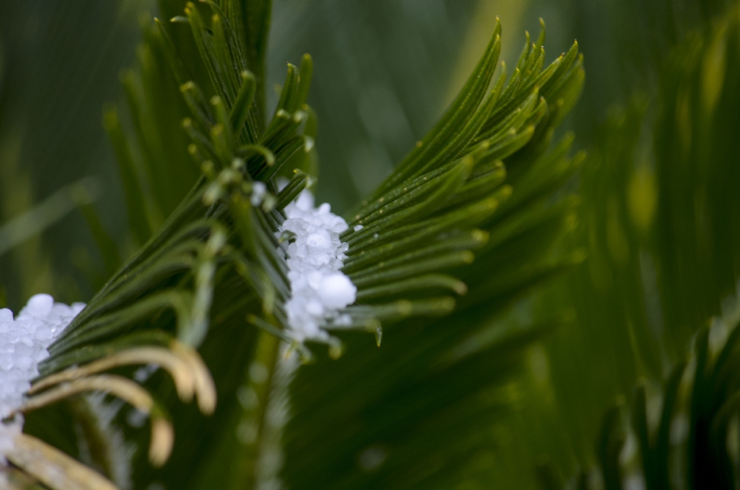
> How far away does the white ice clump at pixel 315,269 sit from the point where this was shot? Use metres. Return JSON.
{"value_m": 0.317}
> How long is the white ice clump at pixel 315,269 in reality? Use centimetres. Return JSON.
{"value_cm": 5.2}
